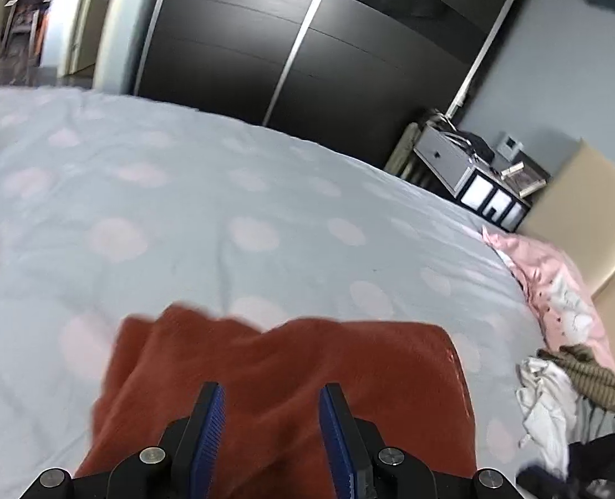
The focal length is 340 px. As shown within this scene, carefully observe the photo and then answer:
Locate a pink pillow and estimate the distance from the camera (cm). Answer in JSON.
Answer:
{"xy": [553, 288], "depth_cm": 76.9}

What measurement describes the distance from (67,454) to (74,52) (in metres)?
3.225

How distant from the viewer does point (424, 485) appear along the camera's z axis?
5.9 centimetres

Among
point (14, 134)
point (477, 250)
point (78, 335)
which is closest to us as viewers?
point (78, 335)

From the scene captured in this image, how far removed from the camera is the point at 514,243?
89.7cm

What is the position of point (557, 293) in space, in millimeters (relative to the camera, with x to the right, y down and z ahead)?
(704, 90, 759)

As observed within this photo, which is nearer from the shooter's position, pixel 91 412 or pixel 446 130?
pixel 91 412

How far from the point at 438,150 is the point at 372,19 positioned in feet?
2.507

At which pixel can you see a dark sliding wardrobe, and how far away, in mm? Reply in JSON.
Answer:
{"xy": [326, 39], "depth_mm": 1469}

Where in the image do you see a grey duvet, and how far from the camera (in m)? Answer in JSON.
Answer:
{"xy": [215, 216], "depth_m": 0.446}

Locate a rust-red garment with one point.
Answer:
(298, 365)

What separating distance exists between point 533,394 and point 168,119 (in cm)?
87.9

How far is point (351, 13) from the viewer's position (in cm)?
139.1

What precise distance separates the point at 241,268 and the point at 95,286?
0.167 meters

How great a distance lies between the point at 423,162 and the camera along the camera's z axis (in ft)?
4.841

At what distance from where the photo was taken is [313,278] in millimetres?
432

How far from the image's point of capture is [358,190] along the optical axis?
0.747m

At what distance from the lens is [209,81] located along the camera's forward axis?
60.40 inches

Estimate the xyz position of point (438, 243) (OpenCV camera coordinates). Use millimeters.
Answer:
(293, -20, 722)

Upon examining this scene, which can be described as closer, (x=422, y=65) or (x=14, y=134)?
(x=14, y=134)

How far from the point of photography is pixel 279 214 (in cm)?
52.0
